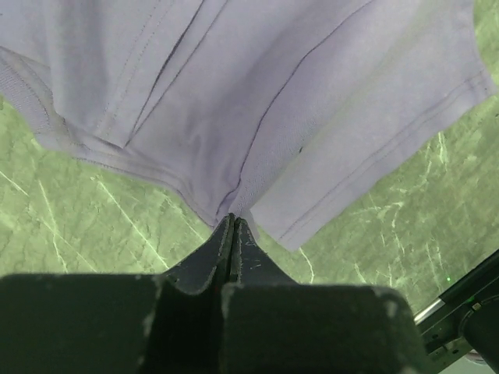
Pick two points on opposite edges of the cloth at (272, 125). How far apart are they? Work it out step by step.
Real size ≈ 28.9 cm
Edges: (30, 125), (450, 125)
Apparent size = 450 - 30 = 420 px
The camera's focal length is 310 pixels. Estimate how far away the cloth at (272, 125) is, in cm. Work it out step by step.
Distance = focal length * real size / apparent size = 310 * 28.9 / 420 = 21.3 cm
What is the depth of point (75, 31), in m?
0.162
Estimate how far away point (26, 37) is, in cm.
17.4
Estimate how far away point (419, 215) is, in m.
0.256
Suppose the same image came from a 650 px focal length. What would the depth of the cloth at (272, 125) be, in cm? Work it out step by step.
Distance = focal length * real size / apparent size = 650 * 28.9 / 420 = 44.7 cm
